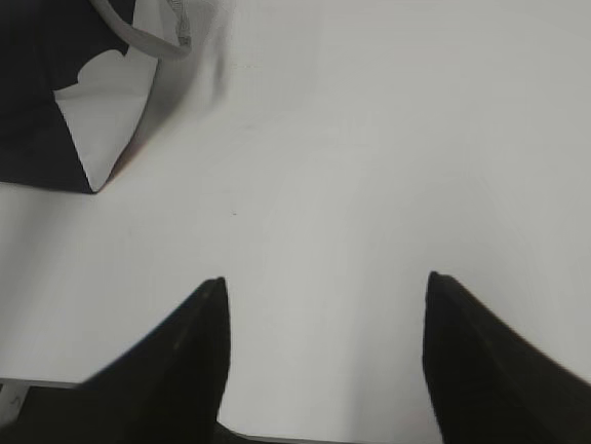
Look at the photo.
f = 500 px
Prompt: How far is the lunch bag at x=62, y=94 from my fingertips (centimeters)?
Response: 33.3 cm.

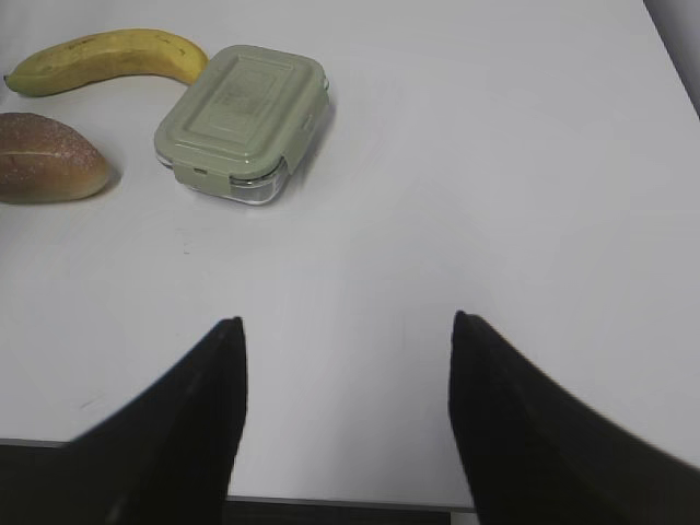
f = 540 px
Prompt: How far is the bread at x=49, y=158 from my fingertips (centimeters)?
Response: 36.7 cm.

